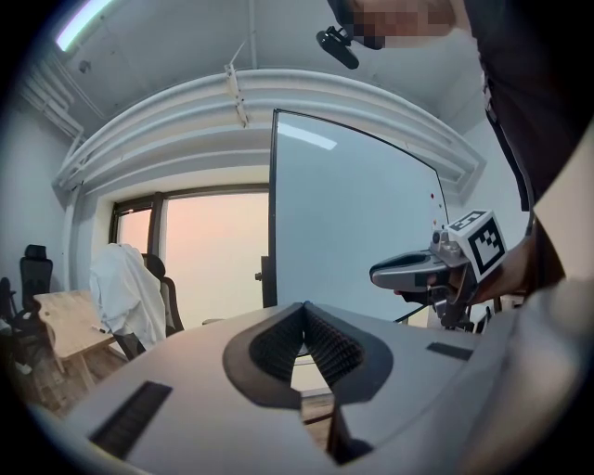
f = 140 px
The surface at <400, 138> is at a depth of 86.3 cm.
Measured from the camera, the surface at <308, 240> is 41.9 cm away.
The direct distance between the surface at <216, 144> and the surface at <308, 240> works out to 111.5 cm.
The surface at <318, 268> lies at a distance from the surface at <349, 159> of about 44.4 cm.
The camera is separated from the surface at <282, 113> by 45.2 cm.
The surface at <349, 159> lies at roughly 50.7 cm from the camera.
